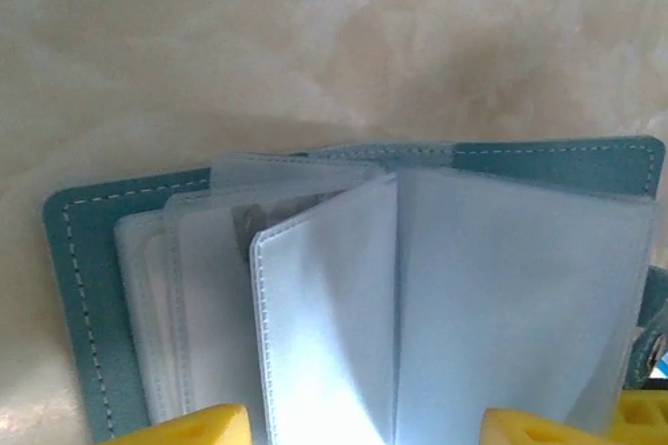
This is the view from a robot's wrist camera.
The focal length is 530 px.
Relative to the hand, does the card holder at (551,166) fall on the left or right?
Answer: right
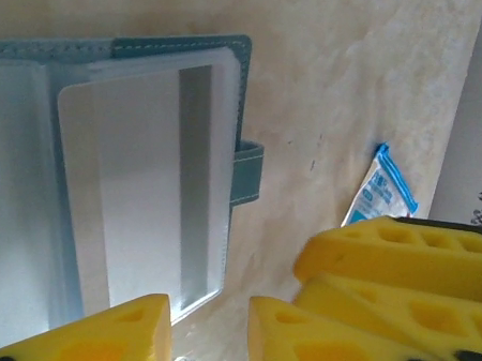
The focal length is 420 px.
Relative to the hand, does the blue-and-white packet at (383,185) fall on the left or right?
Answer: right
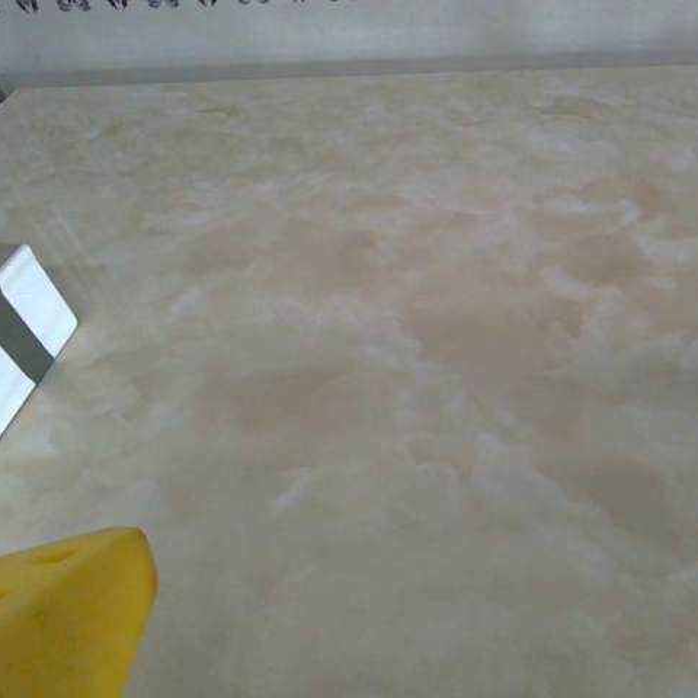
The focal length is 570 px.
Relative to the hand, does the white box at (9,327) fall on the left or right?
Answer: left
